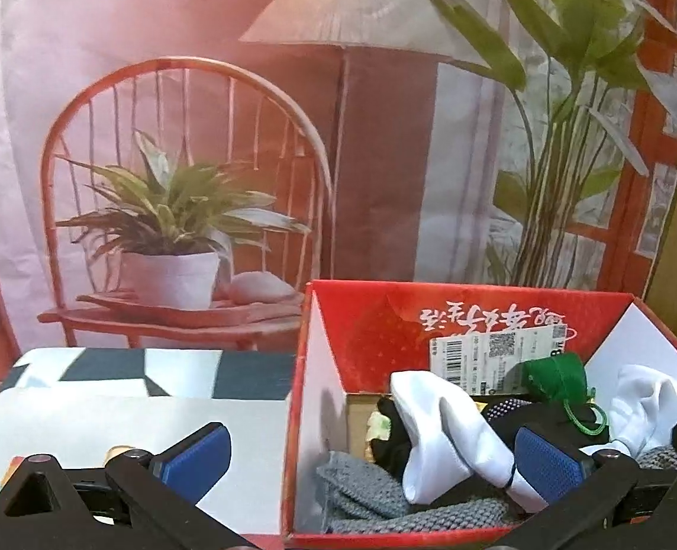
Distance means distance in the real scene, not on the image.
distance from point (308, 190) to point (486, 426):
38.1 cm
point (396, 21) depth estimate:
43.5 cm
point (374, 473) distance to camera:
21.4 cm
more distant: point (338, 52) or point (514, 484):
Point (338, 52)
farther target (point (486, 426), point (112, 201)):
Point (112, 201)
